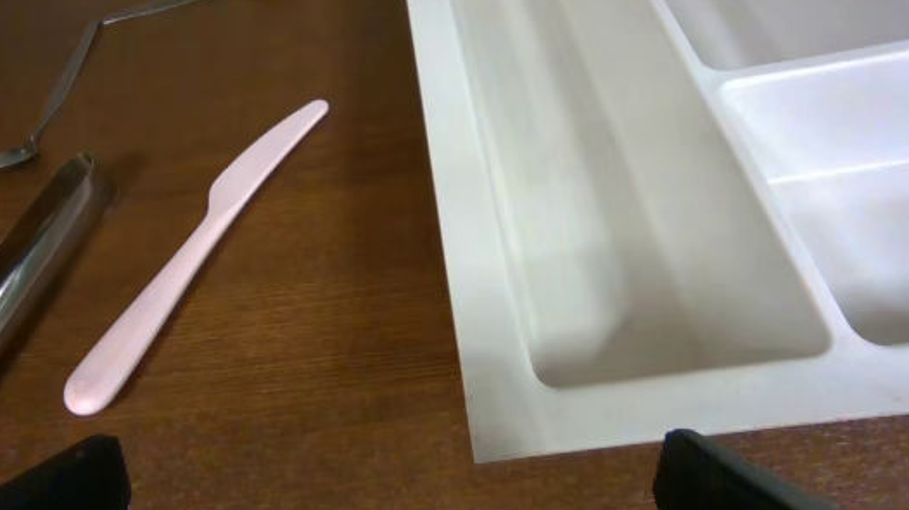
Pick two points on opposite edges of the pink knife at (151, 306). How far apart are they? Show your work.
Actual span ≈ 16.4 cm
Endpoints: (73, 412), (296, 112)
Span in the image = √((296 - 73)² + (412 - 112)²) = 374 px
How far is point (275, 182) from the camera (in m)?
0.26
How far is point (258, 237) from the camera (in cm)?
24.4
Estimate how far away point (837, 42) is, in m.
0.23
